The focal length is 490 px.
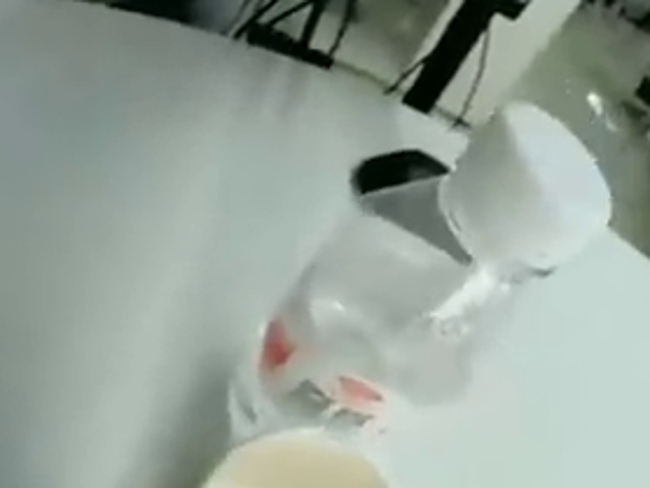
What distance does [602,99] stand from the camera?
10.382ft

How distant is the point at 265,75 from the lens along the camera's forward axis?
0.368m

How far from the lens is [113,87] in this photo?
11.91 inches

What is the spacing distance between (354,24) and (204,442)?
2057 mm

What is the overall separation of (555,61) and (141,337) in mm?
3609

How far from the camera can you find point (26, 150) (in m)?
0.248

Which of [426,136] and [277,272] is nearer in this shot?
[277,272]

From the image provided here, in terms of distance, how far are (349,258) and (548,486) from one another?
0.808ft

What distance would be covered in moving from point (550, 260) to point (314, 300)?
0.215 feet

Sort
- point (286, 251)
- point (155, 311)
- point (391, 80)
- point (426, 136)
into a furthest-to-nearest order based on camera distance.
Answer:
point (391, 80) > point (426, 136) > point (286, 251) > point (155, 311)

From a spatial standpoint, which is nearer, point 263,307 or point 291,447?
point 291,447

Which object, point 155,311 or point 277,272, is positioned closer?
point 155,311

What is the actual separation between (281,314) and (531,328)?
0.812 feet

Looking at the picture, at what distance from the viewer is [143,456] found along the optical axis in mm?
185

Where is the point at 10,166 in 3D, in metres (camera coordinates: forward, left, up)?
(0.237, 0.173, 0.051)

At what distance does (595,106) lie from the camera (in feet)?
9.741

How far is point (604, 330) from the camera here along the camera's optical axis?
38.3cm

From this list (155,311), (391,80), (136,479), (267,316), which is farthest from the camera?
(391,80)

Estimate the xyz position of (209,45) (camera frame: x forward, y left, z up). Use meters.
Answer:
(0.368, 0.083, 0.162)

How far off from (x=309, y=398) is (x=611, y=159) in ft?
9.980

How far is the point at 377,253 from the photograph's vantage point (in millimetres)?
124

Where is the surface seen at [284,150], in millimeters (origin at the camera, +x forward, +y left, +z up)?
(325, 25, 62)

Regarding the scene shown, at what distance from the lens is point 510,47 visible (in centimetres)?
164.5
